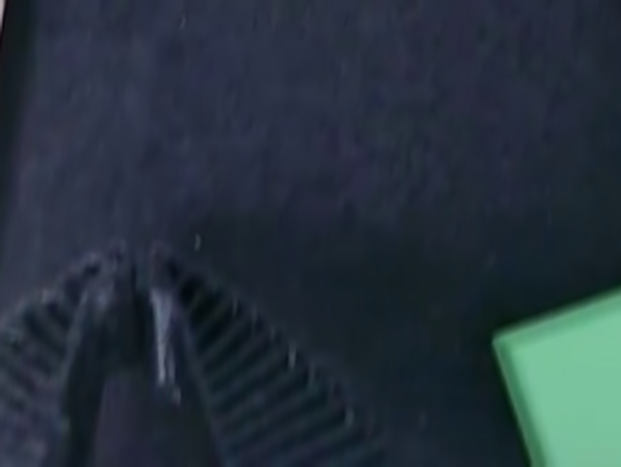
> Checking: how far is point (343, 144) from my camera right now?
0.138m.
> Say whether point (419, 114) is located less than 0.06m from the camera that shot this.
No.
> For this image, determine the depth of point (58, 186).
0.131m.
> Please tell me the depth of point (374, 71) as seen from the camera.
0.138m.
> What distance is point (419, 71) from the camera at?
0.139m.
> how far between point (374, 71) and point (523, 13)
0.026m.
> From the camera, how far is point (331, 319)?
0.141m.
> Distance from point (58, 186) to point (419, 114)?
0.059m.
